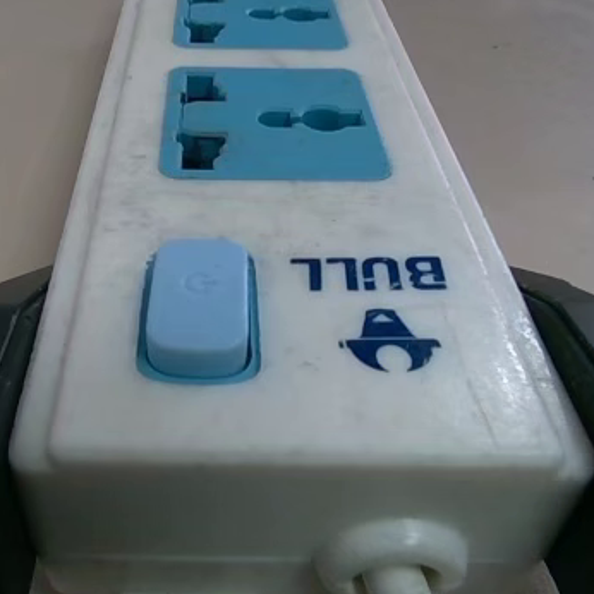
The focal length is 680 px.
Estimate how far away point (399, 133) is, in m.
0.105
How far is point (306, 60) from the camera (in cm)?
12.4
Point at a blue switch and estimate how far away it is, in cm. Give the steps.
Position in the image: (201, 309)
Endpoints: (141, 311), (258, 311)
Apparent span = 258 - 141 = 117 px
Physical span ≈ 1.3 cm
Distance from the camera = focal length * physical span / apparent span = 680 * 1.3 / 117 = 7.6 cm
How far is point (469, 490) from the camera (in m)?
0.064
